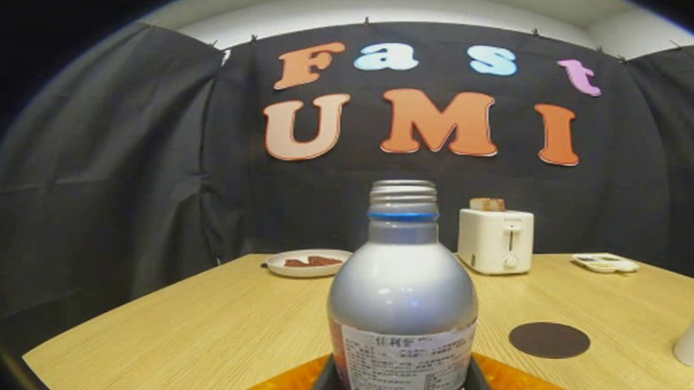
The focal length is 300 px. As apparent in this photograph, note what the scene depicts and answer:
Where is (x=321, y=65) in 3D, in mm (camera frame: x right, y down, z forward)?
(-119, -601, 1088)

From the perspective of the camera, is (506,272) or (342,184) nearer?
(506,272)

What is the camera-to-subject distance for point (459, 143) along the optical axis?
96.1 cm

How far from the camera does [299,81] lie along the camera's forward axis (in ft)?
3.62

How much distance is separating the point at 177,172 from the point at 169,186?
0.07m

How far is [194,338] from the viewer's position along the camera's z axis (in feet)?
1.04

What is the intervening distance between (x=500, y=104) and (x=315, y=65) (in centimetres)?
71.6

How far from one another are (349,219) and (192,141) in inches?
29.69

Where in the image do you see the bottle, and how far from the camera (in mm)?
(402, 317), 103 mm

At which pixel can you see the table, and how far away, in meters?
(194, 335), 0.330 meters

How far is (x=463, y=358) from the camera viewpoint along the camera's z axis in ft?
0.35

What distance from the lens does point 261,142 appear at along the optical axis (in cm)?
112.8

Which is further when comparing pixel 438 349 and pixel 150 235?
pixel 150 235

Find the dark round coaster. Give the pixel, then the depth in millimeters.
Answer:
[549, 340], 245 millimeters

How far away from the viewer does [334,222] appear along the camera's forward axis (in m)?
1.05

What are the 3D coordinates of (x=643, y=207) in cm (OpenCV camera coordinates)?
(112.8, -3.9, 72.4)

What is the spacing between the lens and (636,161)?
2.456ft

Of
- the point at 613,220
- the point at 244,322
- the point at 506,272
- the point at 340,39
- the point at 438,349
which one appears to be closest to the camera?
the point at 438,349

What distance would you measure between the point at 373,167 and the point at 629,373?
3.139ft

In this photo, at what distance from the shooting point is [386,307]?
0.349ft
